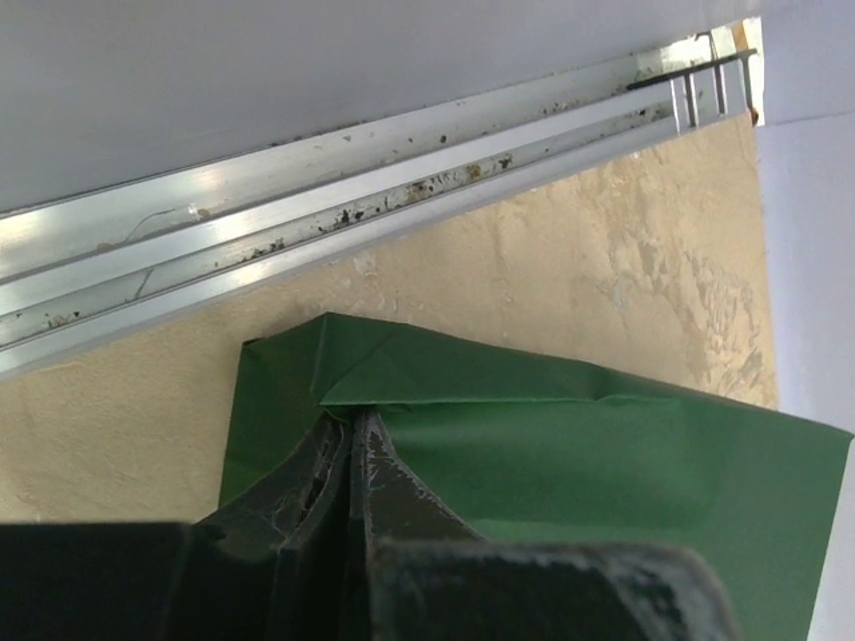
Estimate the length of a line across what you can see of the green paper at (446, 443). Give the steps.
True size ≈ 22.9 cm
Endpoints: (236, 389), (826, 541)
Apparent size = √((826 - 236)² + (541 - 389)²) = 609 px
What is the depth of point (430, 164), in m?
0.253
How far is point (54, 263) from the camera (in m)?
0.191
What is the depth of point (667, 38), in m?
0.334
